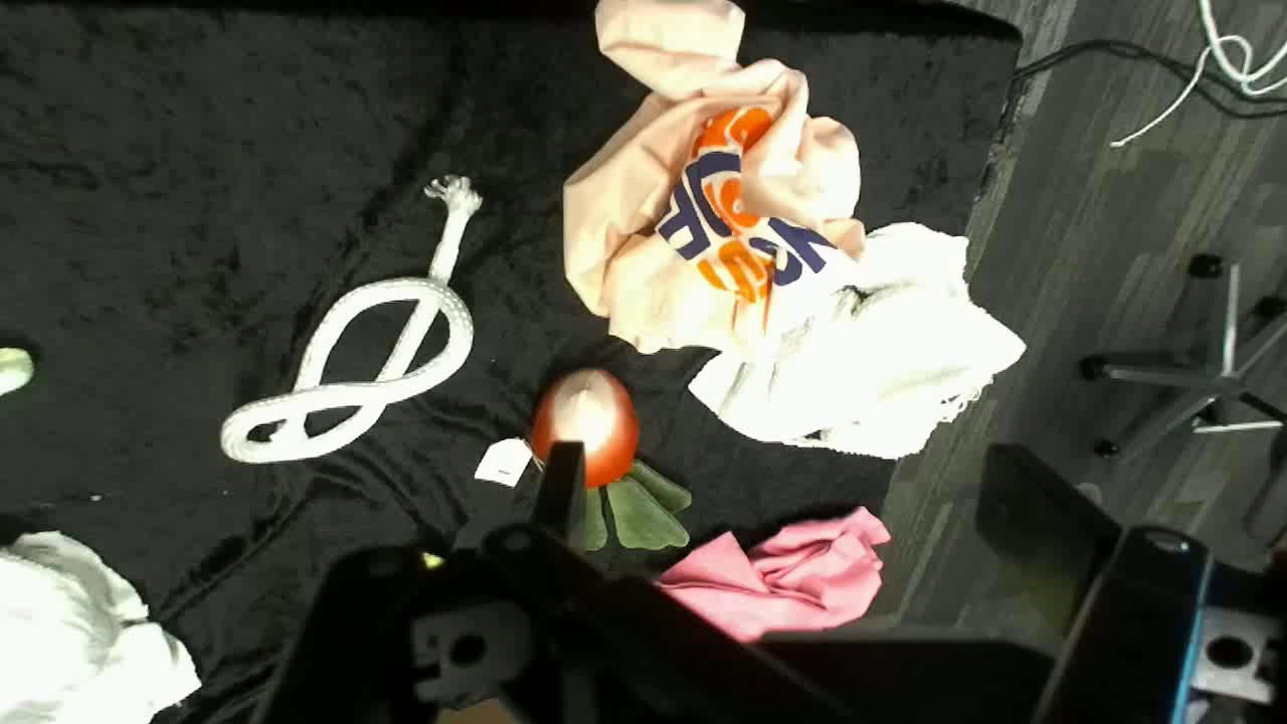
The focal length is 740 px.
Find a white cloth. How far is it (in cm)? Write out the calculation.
Location: (873, 373)
Opposite edges: (771, 442), (963, 281)
Size in the image = √((963 − 771)² + (442 − 281)²) = 251 px
Physical size ≈ 19.2 cm
Distance from the camera = focal length × physical size / size in the image = 740 × 19.2 / 251 = 56.6 cm
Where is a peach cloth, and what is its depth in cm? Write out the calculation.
Location: (672, 305)
Opposite edges: (571, 176), (859, 176)
Size in the image = 859 − 571 = 288 px
Physical size ≈ 17.5 cm
Distance from the camera = focal length × physical size / size in the image = 740 × 17.5 / 288 = 45.0 cm
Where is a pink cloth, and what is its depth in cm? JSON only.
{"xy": [801, 586], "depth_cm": 68.2}
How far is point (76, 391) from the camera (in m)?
0.450
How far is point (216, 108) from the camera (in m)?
0.395
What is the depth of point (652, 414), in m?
0.582
